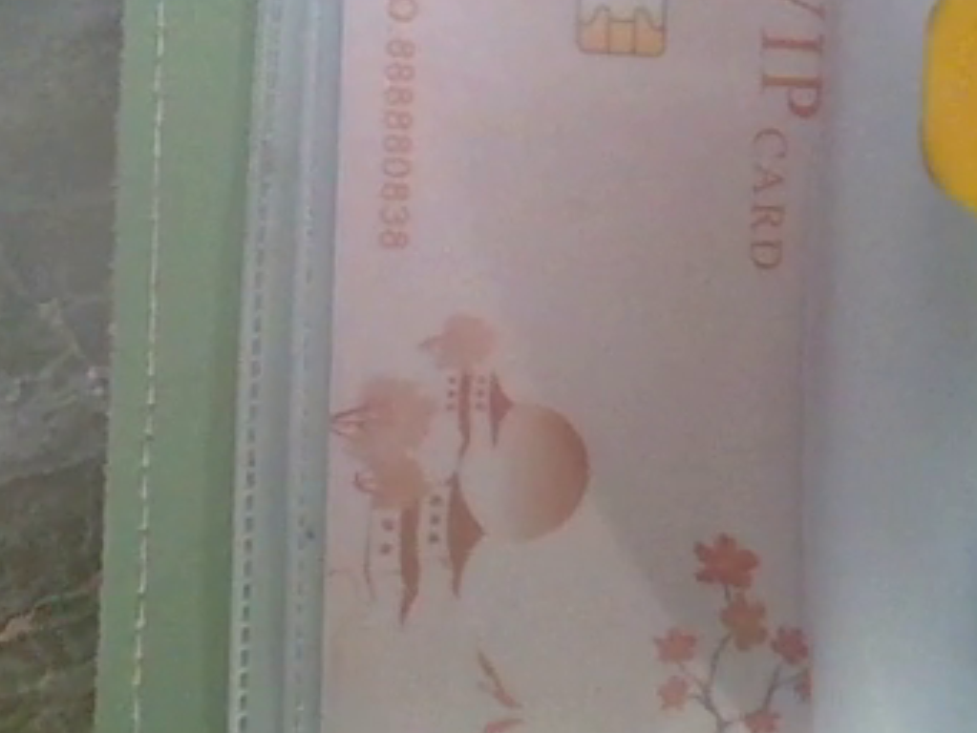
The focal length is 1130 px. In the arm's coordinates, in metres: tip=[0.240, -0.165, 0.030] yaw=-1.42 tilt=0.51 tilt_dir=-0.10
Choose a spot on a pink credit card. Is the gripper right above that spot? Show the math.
Pink credit card: at (585, 64)
Where the gripper would land: (470, 626)
Gap right in the image ~ 0.012 m
Gap up in the image ~ 0.054 m
Image right, in the arm's axes = (cos(yaw), sin(yaw)) = (cos(-1.42), sin(-1.42)) = (0.150, -0.989)
Image up, in the arm's axes = (-sin(yaw), cos(yaw)) = (0.989, 0.150)
Move = gap right * image right + gap up * image up = 0.012 * (0.150, -0.989) + 0.054 * (0.989, 0.150) = (0.055, -0.004) m
New position = tip + move = (0.240, -0.165) + (0.055, -0.004) = (0.295, -0.169) m
Length of the move = sqrt(0.055**2 + (-0.004)**2) = 0.055 m
Lined up (within 0.02 m)? 0.055 >= 0.02, so no
